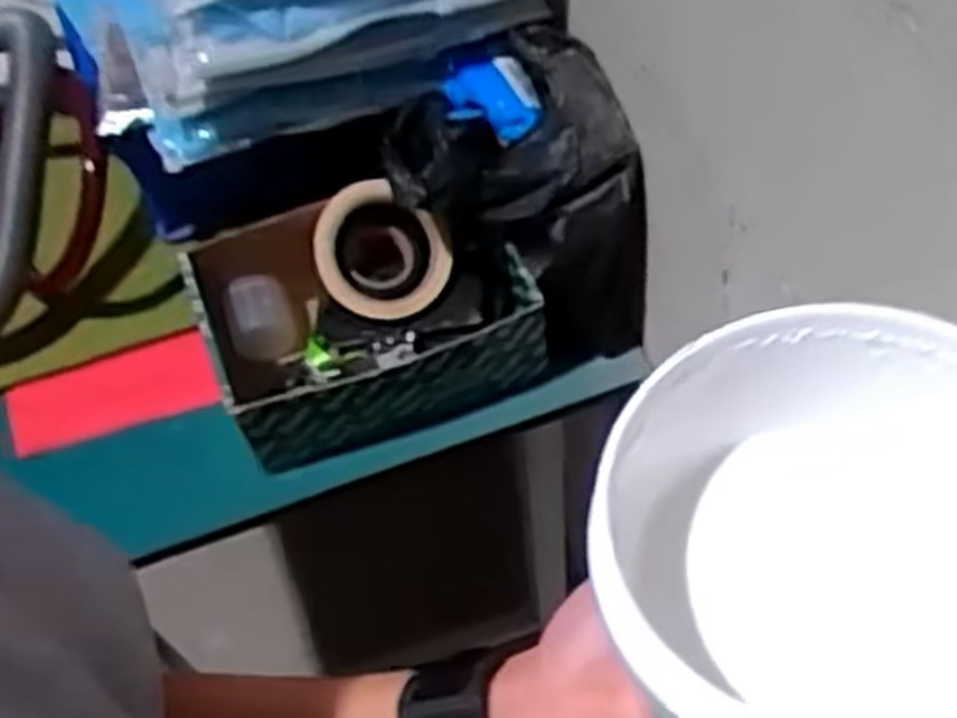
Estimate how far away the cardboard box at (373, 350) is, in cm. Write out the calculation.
Edge pixels: (211, 361), (522, 259)
True size ≈ 25.6 cm
Apparent size = sqrt((522 - 211)^2 + (361 - 259)^2) = 327 px
Focal length ≈ 1100 px
Depth = focal length * true size / apparent size = 1100 * 25.6 / 327 = 86.1 cm
